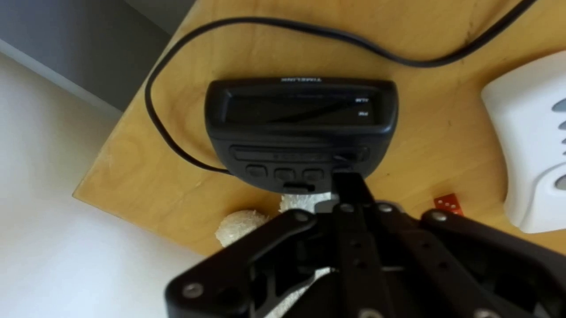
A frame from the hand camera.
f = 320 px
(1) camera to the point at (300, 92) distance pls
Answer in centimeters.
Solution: Looks like 16.0 cm.
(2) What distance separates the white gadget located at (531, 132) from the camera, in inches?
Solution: About 6.3 in.
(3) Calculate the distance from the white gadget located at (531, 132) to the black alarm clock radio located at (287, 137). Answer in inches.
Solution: Looks like 4.7 in.
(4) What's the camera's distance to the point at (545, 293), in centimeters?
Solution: The depth is 9.1 cm.
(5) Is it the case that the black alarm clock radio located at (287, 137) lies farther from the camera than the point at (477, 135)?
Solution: Nope
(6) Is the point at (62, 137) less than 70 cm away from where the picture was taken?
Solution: Yep
